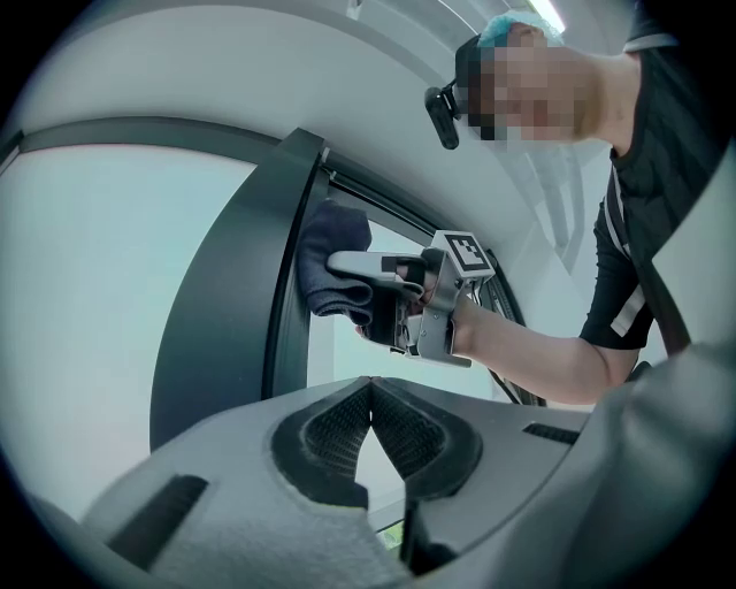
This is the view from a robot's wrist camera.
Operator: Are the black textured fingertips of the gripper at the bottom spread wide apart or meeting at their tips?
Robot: Meeting at their tips
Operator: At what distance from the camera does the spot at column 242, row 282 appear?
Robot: 13.4cm.
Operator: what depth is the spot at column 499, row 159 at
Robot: 39.6cm.
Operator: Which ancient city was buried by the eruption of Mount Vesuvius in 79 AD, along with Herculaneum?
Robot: The Roman city of Pompeii was buried by that eruption.
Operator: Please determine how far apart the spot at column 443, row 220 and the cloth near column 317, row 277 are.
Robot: 50.1cm.
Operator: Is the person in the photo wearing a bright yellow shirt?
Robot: No, the person's shirt is black with some pale stripes.
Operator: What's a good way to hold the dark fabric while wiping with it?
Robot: Bunch it up and grip it firmly
